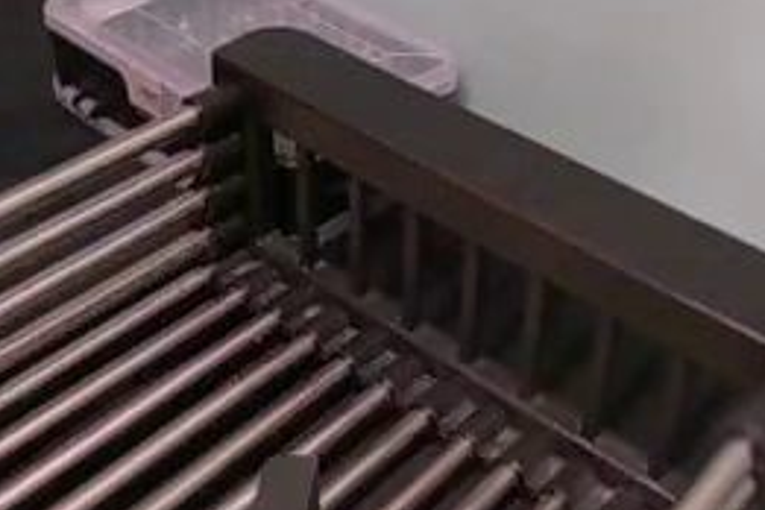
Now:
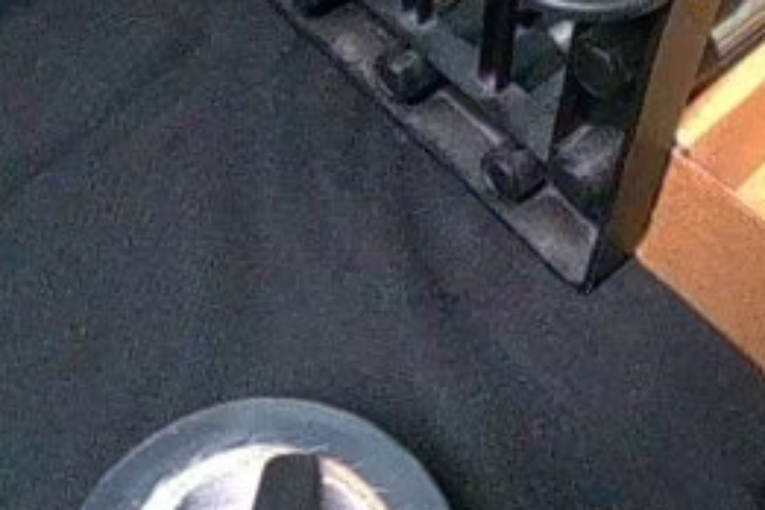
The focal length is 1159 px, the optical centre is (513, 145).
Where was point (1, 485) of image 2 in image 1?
out of view
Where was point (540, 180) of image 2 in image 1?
out of view
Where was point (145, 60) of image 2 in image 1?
out of view
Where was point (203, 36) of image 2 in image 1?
out of view
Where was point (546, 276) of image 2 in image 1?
out of view
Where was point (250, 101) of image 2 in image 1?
out of view
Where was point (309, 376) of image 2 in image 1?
out of view
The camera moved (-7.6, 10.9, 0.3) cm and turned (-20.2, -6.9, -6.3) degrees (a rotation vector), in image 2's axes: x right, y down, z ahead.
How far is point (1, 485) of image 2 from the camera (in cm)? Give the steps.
Same point in image 1: out of view, so can't triangulate
Estimated depth ≈ 19.1 cm
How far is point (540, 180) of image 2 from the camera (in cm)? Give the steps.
Same point in image 1: out of view, so can't triangulate
Estimated depth ≈ 22.3 cm
